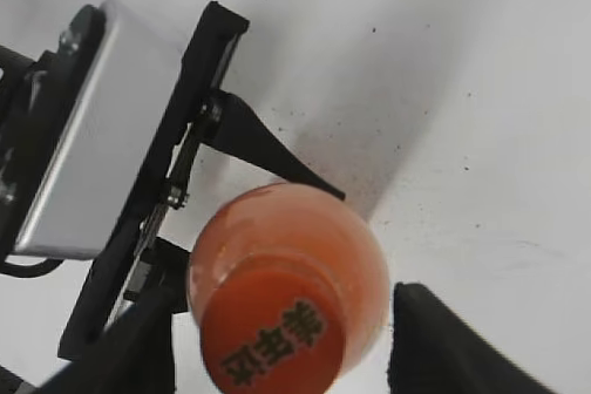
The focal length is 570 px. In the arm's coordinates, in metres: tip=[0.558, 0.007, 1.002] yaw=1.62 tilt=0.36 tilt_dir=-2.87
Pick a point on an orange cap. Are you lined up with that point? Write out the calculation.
Orange cap: at (271, 325)
Spot straight below the gripper: (283, 331)
Offset right in the image ≈ -0.002 m
Offset up in the image ≈ 0.003 m
Image right, in the arm's axes = (cos(yaw), sin(yaw)) = (cos(1.62), sin(1.62)) = (-0.049, 0.999)
Image up, in the arm's axes = (-sin(yaw), cos(yaw)) = (-0.999, -0.049)
Move = offset right × image right + offset up × image up = -0.002 × (-0.049, 0.999) + 0.003 × (-0.999, -0.049) = (-0.003, -0.002) m
New position = tip + move = (0.558, 0.007) + (-0.003, -0.002) = (0.555, 0.005) m
Length of the move = √((-0.003)² + (-0.002)²) = 0.004 m
Lined up (within 0.02 m)? 0.004 < 0.02, so yes
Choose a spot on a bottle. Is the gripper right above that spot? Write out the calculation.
Bottle: at (290, 285)
Spot straight below the gripper: (283, 331)
Offset right in the image ≈ 0.002 m
Offset up in the image ≈ 0.011 m
Image right, in the arm's axes = (cos(yaw), sin(yaw)) = (cos(1.62), sin(1.62)) = (-0.049, 0.999)
Image up, in the arm's axes = (-sin(yaw), cos(yaw)) = (-0.999, -0.049)
Move = offset right × image right + offset up × image up = 0.002 × (-0.049, 0.999) + 0.011 × (-0.999, -0.049) = (-0.011, 0.001) m
New position = tip + move = (0.558, 0.007) + (-0.011, 0.001) = (0.547, 0.008) m
Length of the move = √((-0.011)² + 0.001²) = 0.011 m
Lined up (within 0.02 m)? 0.011 < 0.02, so yes
